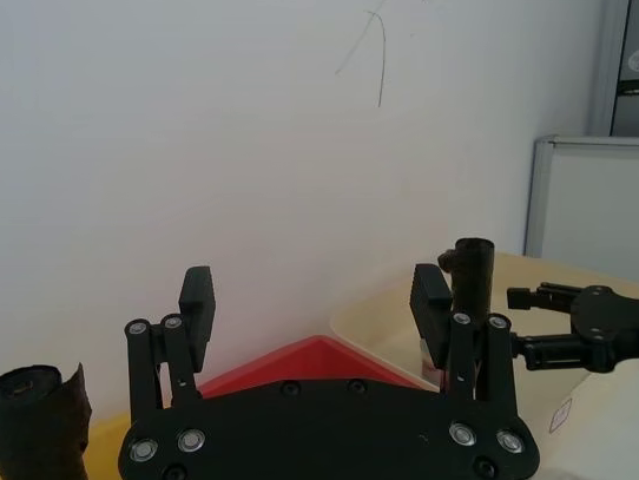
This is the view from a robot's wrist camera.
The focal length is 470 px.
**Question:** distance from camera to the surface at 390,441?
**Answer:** 11.2 centimeters

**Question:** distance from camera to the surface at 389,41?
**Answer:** 54.0 centimeters

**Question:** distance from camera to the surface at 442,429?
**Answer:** 11.4 centimeters

